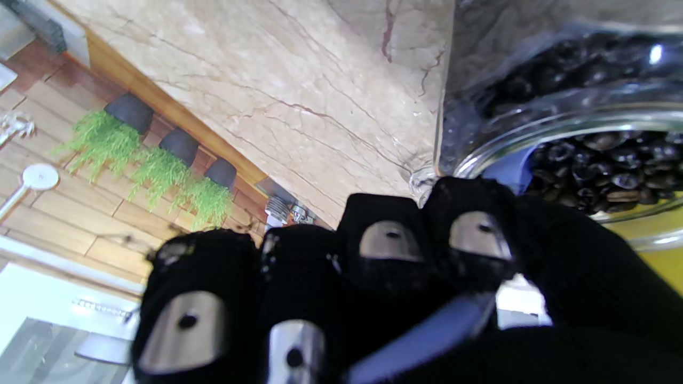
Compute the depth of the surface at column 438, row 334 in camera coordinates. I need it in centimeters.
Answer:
Approximately 7.4cm.
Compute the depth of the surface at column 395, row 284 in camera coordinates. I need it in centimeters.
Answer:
Approximately 8.1cm.
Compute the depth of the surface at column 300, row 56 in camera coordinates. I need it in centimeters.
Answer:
Approximately 25.4cm.
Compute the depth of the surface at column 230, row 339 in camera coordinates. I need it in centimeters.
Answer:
Approximately 6.7cm.
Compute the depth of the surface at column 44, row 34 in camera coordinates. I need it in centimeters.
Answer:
Approximately 36.5cm.
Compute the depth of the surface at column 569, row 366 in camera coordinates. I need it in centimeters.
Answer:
Approximately 5.6cm.
